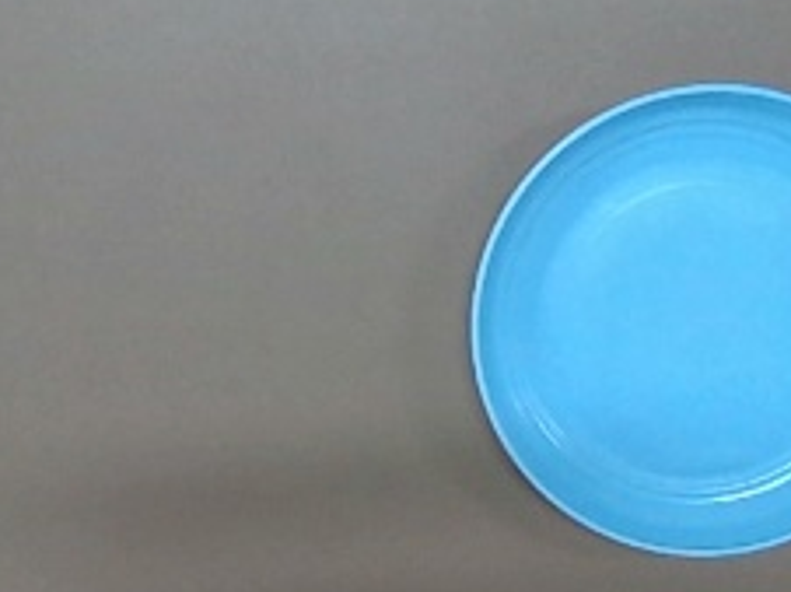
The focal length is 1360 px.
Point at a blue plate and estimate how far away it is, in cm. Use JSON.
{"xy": [712, 288], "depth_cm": 57.4}
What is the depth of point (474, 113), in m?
0.57
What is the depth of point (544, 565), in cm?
59.8
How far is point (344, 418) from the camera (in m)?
0.59
